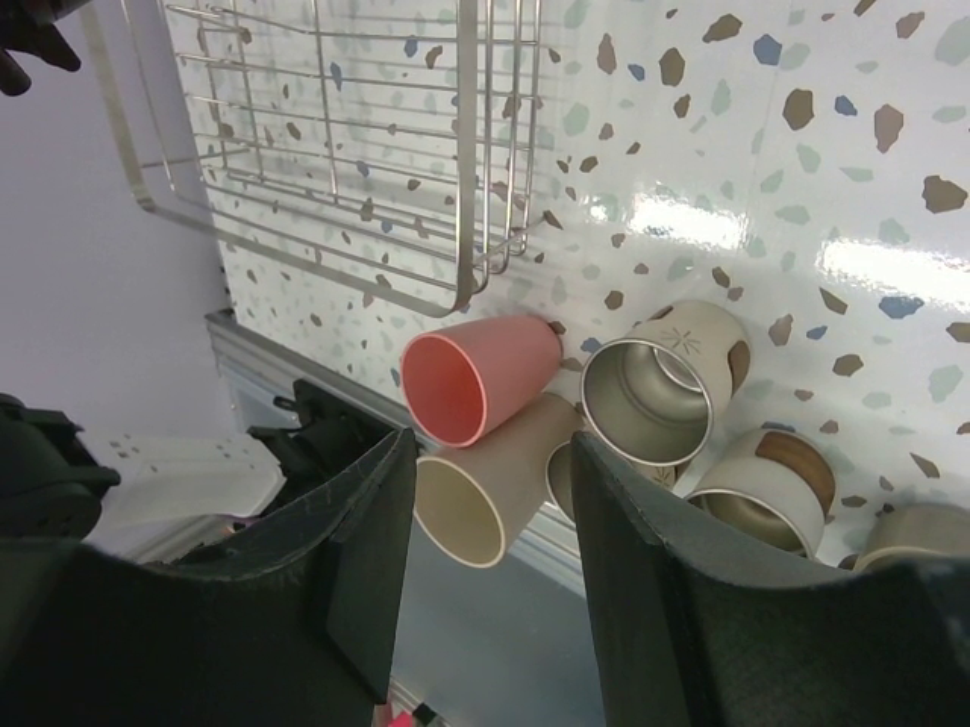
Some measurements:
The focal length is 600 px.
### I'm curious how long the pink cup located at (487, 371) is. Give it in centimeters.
11 centimeters

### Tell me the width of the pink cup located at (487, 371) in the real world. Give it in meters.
0.07 meters

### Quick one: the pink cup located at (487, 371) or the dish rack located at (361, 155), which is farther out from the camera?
the dish rack

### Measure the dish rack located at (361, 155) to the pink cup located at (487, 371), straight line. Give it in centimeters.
25 centimeters

